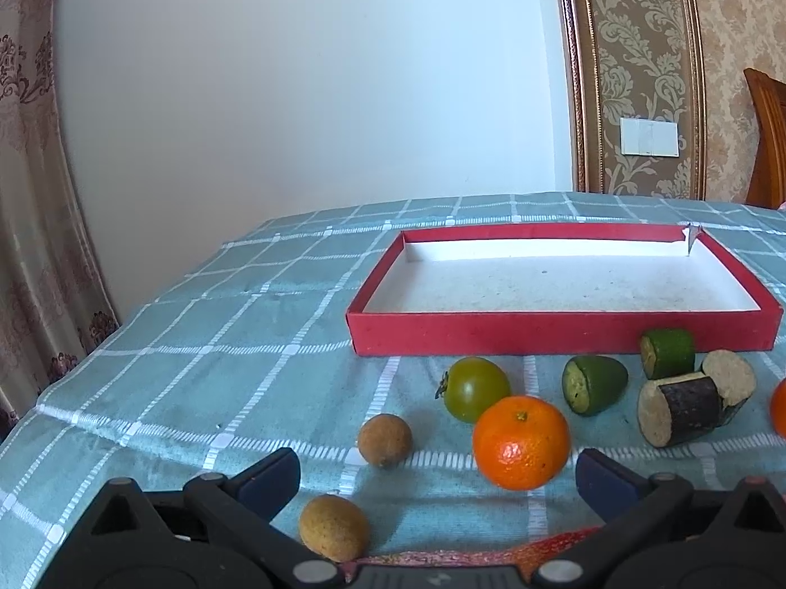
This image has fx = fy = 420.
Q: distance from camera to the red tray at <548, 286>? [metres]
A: 0.353 metres.
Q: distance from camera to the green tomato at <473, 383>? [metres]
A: 0.211 metres.
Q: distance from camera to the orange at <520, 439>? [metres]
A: 0.170 metres.
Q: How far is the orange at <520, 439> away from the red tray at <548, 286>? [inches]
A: 8.4 inches.
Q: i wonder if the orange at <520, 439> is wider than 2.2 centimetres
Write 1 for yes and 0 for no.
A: 1
